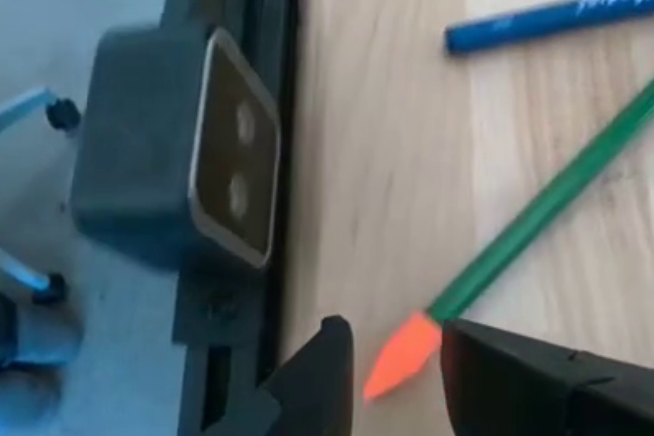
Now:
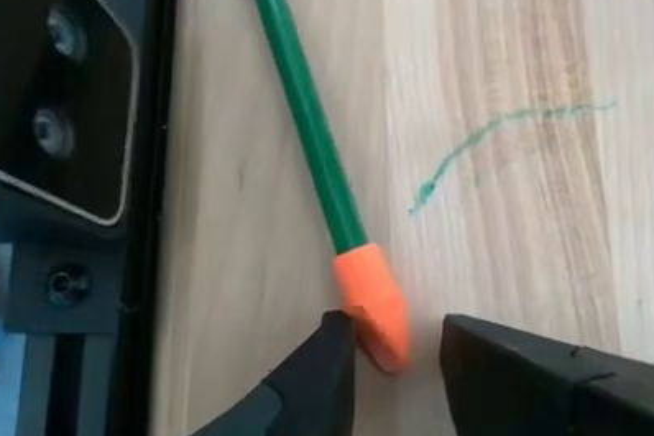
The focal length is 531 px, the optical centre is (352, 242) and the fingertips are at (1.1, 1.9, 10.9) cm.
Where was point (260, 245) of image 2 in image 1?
[370, 279]
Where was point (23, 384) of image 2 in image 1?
[185, 385]
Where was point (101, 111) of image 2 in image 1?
[261, 175]
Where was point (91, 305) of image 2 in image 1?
[238, 323]
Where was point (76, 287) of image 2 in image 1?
[228, 309]
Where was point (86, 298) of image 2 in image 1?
[235, 318]
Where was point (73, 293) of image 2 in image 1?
[225, 314]
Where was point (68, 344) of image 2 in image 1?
[215, 355]
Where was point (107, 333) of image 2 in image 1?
[250, 346]
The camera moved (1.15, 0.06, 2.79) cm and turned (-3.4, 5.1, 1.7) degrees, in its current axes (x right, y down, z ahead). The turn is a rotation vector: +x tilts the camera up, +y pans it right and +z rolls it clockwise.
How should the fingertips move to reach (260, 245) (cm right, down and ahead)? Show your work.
Match in image 1: (370, 279)
Lens distortion: small
With the camera's turn undone = (370, 279) rotated by (3.4, -5.1, -1.7) degrees = (323, 248)
Disparity in x = 323 - 260 = 63 px
Pixels from centre = 323 - 352 = -29 px
Depth = (focal length * move right - pixels from centre * move ahead) / disparity = (531 * 1.15 - (-29) * 2.79) / 63 = (610.65 - (-80.91)) / 63 = 691.56 / 63 = 11.0 cm
Right of the camera = (x - centre x) * depth / focal length = (260 - 352) * 11.0 / 531 = -1.9 cm
Down from the camera = (y - centre y) * depth / focal length = (245 - 242) * 11.0 / 531 = 0.1 cm
Offset = (right, down, depth) - fingertips = (-1.9, 0.1, 11.0) - (1.1, 1.9, 10.9) = (-3.0, -1.8, 0.1) cm
Would the fingertips close on that exact spot? maybe
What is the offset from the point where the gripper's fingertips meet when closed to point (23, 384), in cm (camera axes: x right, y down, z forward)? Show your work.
Match in image 1: (185, 385)
Lens distortion: small
With the camera's turn undone = (185, 385) rotated by (3.4, -5.1, -1.7) degrees = (138, 361)
Disparity in x = 138 - 23 = 115 px
Pixels from centre = 138 - 352 = -214 px
Depth = (focal length * move right - pixels from centre * move ahead) / disparity = (531 * 1.15 - (-214) * 2.79) / 115 = (610.65 - (-597.06)) / 115 = 1207.71 / 115 = 10.5 cm
Right of the camera = (x - centre x) * depth / focal length = (23 - 352) * 10.5 / 531 = -6.5 cm
Down from the camera = (y - centre y) * depth / focal length = (384 - 242) * 10.5 / 531 = 2.8 cm
Offset = (right, down, depth) - fingertips = (-6.5, 2.8, 10.5) - (1.1, 1.9, 10.9) = (-7.6, 0.9, -0.4) cm
Would the fingertips close on that exact spot? no
